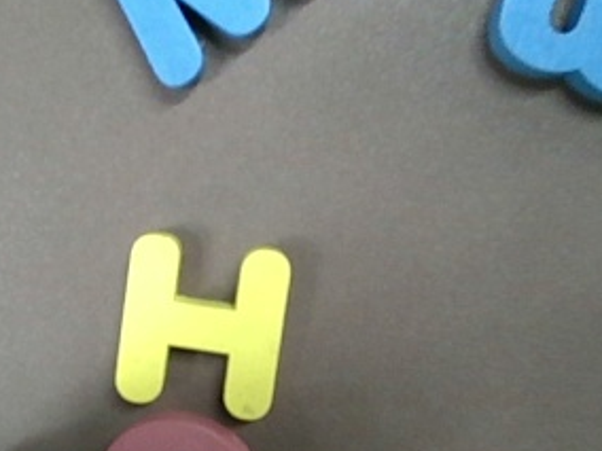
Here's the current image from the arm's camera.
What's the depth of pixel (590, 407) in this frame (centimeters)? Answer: 15.9 centimetres.
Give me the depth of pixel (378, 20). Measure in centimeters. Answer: 15.4 centimetres.
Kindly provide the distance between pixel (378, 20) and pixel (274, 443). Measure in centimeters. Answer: 8.2 centimetres.
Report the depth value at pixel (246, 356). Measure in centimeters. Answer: 15.0 centimetres.
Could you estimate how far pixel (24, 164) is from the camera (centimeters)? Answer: 15.3 centimetres.
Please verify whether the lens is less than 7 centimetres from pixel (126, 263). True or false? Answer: False.
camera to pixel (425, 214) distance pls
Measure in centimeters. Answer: 15.6 centimetres.
